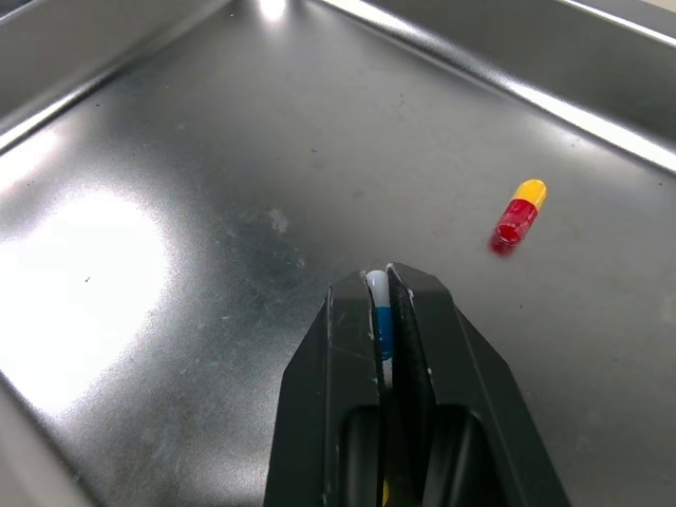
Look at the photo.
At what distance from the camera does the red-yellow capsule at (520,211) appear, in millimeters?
About 109 millimeters.

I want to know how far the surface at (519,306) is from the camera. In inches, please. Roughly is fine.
About 4 inches.

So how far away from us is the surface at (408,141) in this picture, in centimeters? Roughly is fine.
About 13 centimeters.

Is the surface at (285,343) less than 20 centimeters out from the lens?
Yes.

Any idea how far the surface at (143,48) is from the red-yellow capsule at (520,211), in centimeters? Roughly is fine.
About 15 centimeters.

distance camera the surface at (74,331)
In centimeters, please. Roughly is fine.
About 10 centimeters.

